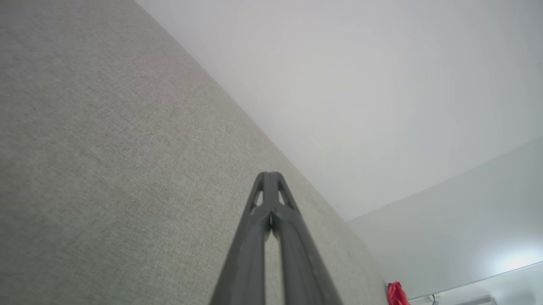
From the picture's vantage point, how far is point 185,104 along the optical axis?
11.38 inches

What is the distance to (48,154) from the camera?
0.139m

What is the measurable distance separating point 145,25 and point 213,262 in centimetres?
37.4

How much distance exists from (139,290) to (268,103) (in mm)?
521

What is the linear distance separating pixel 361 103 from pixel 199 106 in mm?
462

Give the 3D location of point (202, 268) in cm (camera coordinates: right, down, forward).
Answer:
(-6.0, 10.9, 18.1)

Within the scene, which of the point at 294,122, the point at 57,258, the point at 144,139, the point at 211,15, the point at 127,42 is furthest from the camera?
the point at 294,122

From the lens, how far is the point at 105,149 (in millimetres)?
172

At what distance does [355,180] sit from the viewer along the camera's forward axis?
2.456 feet

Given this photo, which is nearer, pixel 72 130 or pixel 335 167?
pixel 72 130

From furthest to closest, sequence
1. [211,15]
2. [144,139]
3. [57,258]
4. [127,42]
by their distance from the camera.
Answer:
[211,15], [127,42], [144,139], [57,258]

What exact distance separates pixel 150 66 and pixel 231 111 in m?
0.142

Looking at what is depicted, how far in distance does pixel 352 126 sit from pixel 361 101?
0.080 meters

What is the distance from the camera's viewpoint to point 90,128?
172 mm

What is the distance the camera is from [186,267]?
0.172 metres

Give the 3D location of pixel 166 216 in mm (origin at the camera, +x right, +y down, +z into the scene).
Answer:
(-92, 63, 181)

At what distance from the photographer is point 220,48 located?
52.5 centimetres

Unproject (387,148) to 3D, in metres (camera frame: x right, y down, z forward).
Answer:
(0.373, 0.009, 0.663)

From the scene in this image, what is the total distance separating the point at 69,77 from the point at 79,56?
0.037 m

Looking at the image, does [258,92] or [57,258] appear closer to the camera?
[57,258]

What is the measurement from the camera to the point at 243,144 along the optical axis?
34.2 cm

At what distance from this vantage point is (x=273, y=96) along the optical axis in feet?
1.945

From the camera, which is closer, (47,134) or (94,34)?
(47,134)
